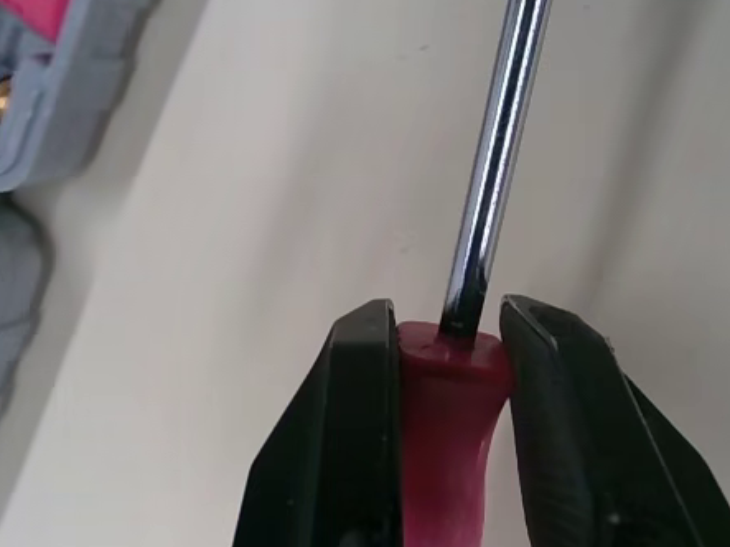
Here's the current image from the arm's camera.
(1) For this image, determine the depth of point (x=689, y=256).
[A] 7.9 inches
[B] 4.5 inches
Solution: [B]
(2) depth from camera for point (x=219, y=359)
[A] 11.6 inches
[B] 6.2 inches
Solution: [B]
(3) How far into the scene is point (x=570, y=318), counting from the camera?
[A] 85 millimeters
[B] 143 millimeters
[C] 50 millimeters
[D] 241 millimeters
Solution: [A]
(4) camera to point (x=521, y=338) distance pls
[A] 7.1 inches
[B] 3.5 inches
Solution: [B]
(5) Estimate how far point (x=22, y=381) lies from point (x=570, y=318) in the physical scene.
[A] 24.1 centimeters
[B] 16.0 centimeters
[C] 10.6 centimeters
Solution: [B]
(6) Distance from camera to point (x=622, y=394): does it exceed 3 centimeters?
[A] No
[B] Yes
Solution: [B]
